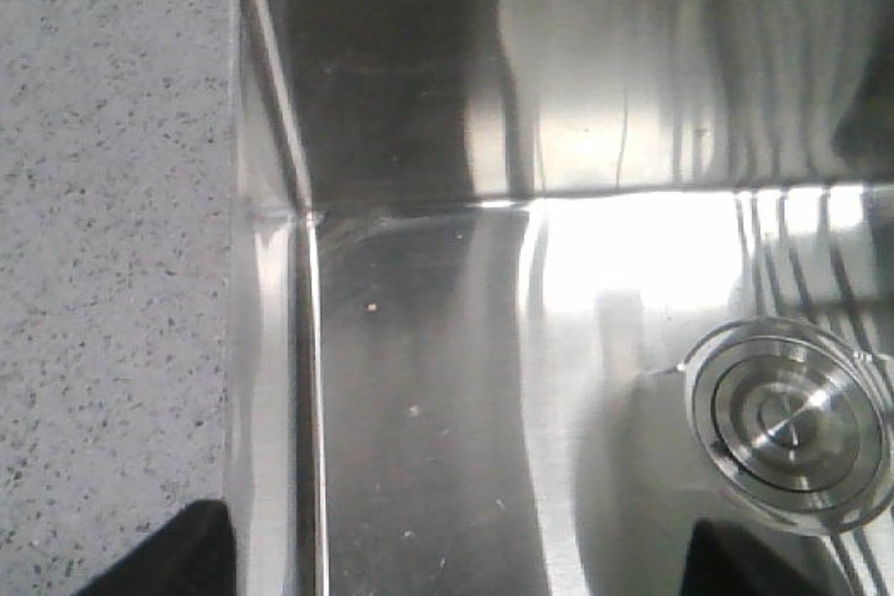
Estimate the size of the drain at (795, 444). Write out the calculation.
Physical size ≈ 12.7 cm
Edges: (759, 320), (820, 529)
Size in pixels = √((820 - 759)² + (529 - 320)²) = 218 px
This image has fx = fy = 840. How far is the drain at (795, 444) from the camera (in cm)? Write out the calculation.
Distance = focal length · physical size / size in pixels = 840 · 12.7 / 218 = 48.9 cm
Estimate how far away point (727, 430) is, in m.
0.492
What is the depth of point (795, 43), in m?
0.452
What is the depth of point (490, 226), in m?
0.534
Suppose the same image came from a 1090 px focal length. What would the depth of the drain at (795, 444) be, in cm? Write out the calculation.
Distance = focal length · physical size / size in pixels = 1090 · 12.7 / 218 = 63.5 cm
